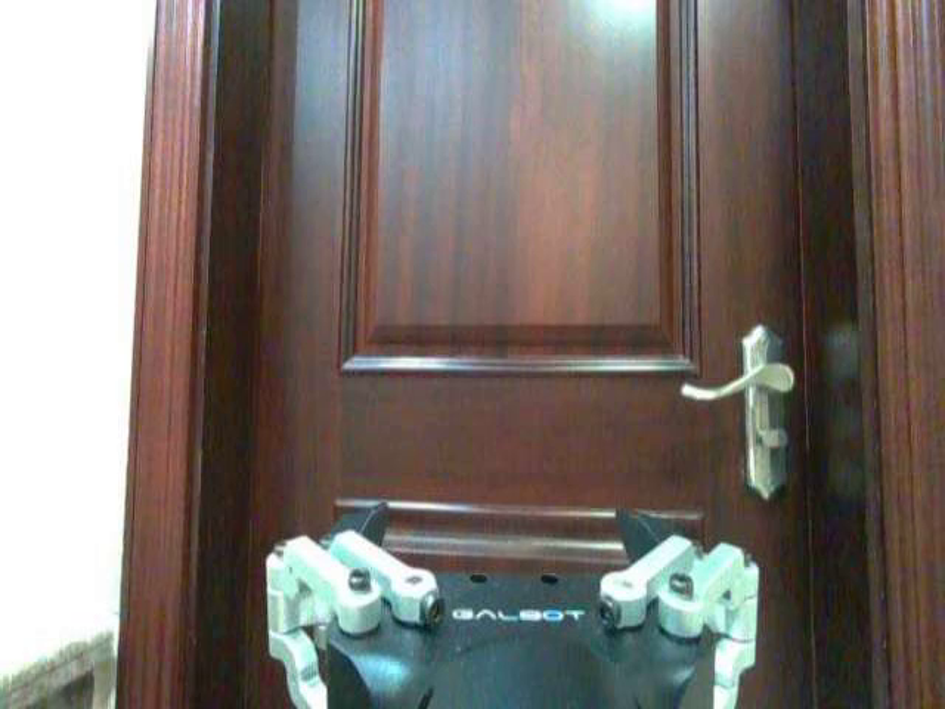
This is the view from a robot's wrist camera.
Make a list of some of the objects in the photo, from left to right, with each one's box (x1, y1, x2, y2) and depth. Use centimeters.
1. brown wooden door: [248, 0, 811, 708]; 61.3 cm
2. silver door handle: [681, 325, 794, 499]; 51.7 cm

